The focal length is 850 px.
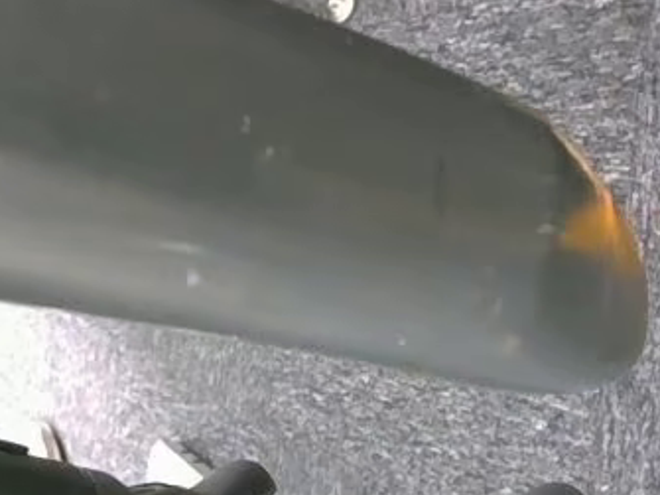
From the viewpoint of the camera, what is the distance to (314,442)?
36.59 inches

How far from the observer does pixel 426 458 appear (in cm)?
77.9

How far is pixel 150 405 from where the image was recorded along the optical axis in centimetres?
129.1

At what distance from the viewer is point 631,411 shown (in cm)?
60.2

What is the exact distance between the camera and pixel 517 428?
27.19 inches

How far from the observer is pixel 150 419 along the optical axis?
1289 mm

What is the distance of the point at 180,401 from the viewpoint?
1.207 m

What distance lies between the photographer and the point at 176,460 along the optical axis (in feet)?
3.977
